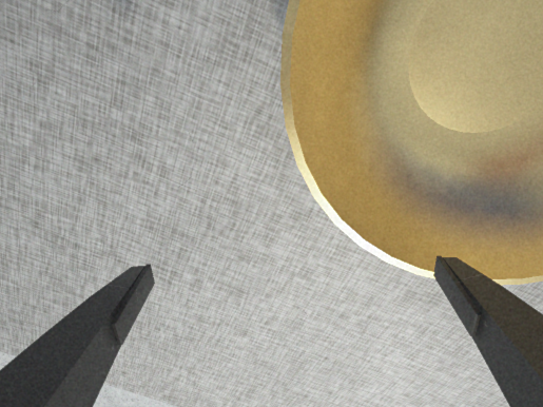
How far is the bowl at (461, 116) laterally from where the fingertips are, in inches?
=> Right 3in.
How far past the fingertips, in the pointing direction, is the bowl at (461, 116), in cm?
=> 7cm.
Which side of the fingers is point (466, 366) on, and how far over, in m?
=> Right 0.12m.
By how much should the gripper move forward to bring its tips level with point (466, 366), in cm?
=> 9cm.
